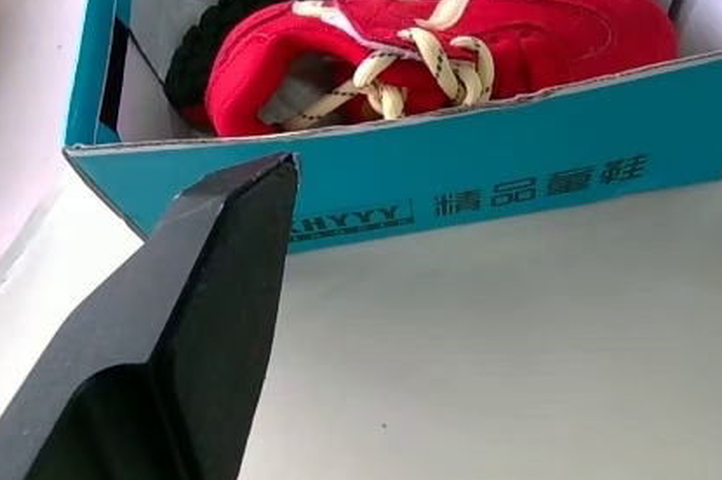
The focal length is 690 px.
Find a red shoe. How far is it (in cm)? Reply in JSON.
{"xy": [394, 56], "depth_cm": 20.1}
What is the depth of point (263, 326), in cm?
8.5
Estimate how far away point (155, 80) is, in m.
0.24
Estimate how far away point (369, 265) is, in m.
0.24
